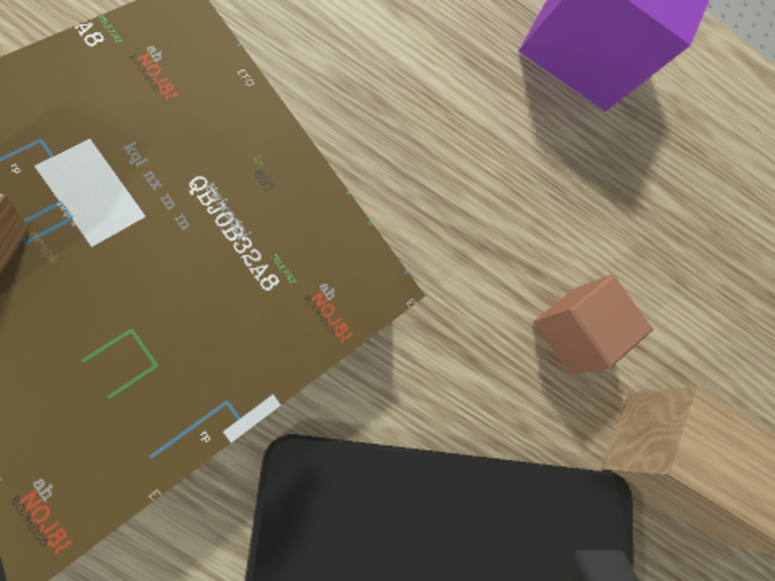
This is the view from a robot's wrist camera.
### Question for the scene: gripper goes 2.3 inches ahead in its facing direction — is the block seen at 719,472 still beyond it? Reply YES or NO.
YES

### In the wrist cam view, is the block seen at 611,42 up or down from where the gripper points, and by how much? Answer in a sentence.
Nudge it 3.8 inches up.

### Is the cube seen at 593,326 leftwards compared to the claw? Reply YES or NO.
NO

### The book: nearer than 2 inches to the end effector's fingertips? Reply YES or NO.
NO

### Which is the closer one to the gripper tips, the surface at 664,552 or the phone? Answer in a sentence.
That's the phone.

